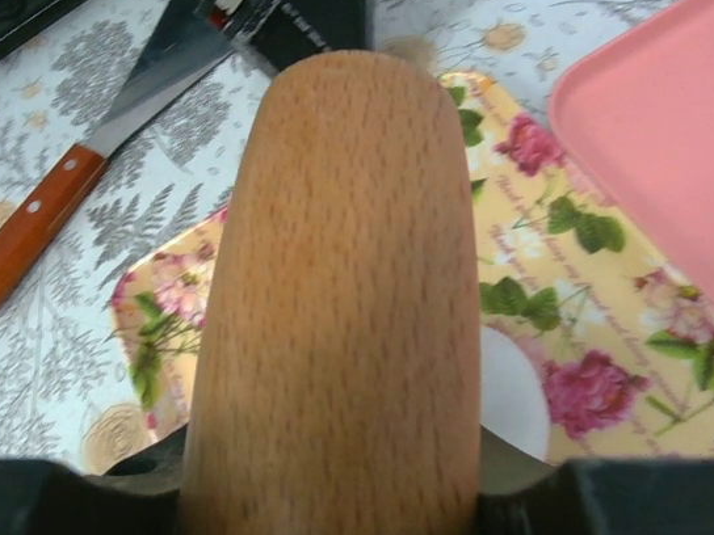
Q1. camera to point 702,369 distance pls
A1. 21.3 centimetres

Q2. Estimate depth: point 46,161.
A2. 34.1 centimetres

Q3. How far from the camera would you say point 208,345 is?
A3. 6.6 centimetres

Q4. camera to point 66,49 distance pls
A4. 38.1 centimetres

Q5. how far is it point 208,345 to point 175,185
A5. 26.3 centimetres

